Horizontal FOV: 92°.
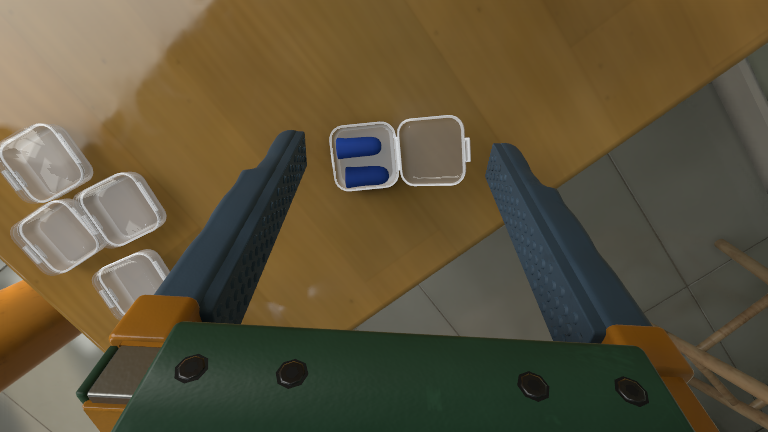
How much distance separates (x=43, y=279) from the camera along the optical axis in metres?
0.227

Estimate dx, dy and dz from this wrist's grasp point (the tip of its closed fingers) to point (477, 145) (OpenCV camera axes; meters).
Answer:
(0.046, -0.012, 0.043)

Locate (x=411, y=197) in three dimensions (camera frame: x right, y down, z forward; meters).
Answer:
(0.016, -0.011, 0.216)

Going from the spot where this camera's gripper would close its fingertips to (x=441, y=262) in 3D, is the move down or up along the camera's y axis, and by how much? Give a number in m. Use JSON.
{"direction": "down", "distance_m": 0.056}

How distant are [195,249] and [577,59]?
0.204 metres

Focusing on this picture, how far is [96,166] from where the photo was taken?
0.688 feet

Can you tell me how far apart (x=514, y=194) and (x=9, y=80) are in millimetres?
262

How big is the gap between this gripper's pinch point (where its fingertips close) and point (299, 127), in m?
0.069

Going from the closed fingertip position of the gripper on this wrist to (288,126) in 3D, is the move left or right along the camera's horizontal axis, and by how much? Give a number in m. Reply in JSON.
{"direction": "left", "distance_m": 0.059}

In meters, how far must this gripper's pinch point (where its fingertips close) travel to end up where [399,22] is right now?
0.077

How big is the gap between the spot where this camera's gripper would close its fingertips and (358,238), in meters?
0.073

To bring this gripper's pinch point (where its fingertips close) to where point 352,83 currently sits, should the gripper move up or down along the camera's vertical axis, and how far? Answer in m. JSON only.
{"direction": "up", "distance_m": 0.044}

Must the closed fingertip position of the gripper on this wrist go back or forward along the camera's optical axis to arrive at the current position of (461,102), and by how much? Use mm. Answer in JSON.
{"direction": "forward", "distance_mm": 37}

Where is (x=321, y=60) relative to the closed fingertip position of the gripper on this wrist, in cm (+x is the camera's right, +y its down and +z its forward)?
(-3.9, -5.5, 3.1)

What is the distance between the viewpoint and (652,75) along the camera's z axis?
200 mm

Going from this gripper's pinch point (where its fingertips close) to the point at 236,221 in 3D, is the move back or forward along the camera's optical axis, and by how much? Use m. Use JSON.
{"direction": "back", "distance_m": 0.062}

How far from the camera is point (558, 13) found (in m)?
0.192

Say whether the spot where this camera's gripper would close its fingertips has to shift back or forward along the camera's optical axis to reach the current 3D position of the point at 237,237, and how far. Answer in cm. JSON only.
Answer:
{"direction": "back", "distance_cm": 6.7}

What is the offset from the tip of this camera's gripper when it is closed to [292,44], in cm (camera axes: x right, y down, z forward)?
(-5.4, -6.2, 2.9)

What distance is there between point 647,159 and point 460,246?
0.988m
